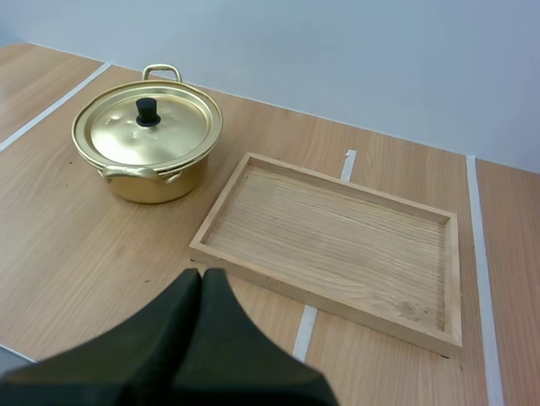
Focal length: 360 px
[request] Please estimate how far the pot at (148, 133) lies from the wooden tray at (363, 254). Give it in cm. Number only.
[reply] 26.1
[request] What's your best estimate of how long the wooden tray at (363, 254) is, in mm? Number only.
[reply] 256
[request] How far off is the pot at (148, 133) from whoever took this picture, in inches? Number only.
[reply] 15.0
